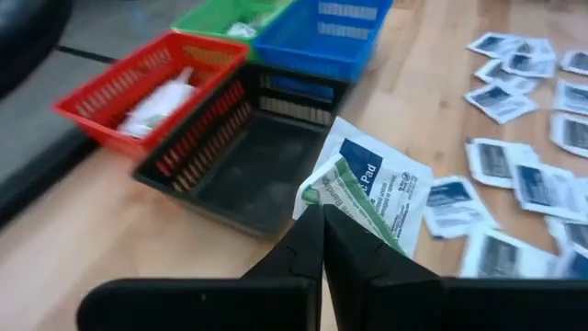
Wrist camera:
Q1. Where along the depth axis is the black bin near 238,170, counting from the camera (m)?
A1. 0.262m

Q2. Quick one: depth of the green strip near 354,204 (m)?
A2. 0.116m

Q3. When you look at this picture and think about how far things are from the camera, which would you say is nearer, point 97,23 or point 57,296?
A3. Point 57,296

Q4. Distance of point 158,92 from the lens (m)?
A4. 0.317m

